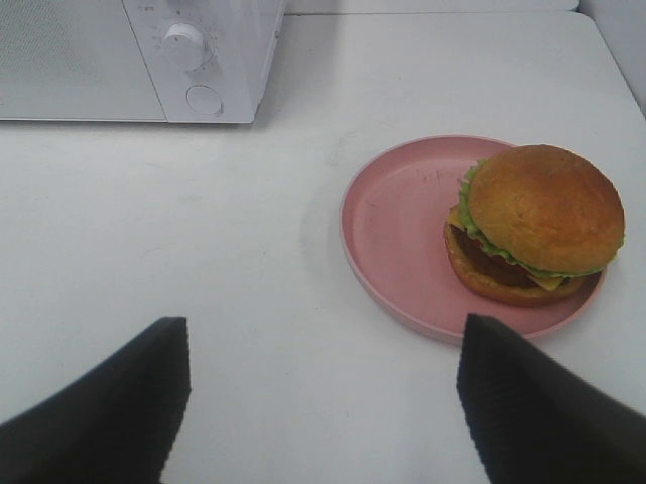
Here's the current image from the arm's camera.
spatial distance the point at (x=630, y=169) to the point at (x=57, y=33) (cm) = 54.2
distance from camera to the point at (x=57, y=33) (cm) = 46.1
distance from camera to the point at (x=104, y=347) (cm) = 39.3
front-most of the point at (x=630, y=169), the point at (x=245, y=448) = point at (x=245, y=448)
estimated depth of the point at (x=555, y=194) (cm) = 32.2
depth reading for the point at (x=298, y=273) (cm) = 42.3
